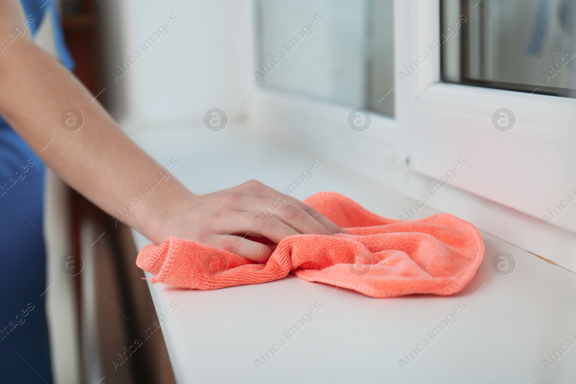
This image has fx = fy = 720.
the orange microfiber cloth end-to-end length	28.0 cm
